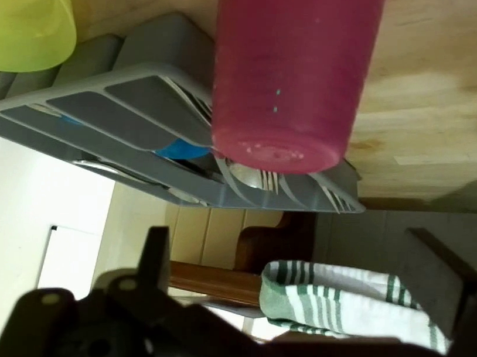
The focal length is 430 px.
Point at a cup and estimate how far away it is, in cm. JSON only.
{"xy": [294, 68], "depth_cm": 15.4}
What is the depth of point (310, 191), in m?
0.44
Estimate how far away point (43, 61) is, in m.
0.28
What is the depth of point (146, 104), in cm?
27.6
